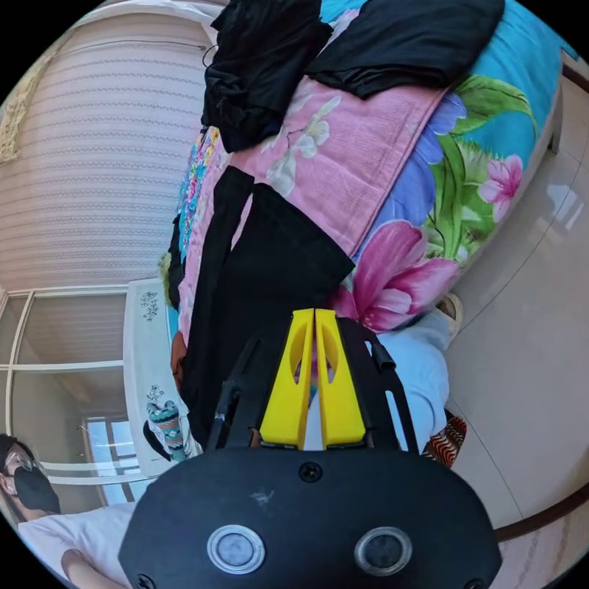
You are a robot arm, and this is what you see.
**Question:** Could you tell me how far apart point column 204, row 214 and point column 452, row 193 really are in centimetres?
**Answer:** 65.6

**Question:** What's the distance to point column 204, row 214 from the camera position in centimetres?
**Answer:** 60.8

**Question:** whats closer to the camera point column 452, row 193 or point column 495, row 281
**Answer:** point column 452, row 193

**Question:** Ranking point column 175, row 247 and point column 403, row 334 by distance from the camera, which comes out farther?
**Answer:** point column 175, row 247

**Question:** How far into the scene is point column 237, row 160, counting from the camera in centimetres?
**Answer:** 40.8

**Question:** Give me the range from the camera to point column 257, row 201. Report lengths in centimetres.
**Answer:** 30.2

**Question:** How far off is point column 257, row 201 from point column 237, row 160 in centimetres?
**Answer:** 20.4

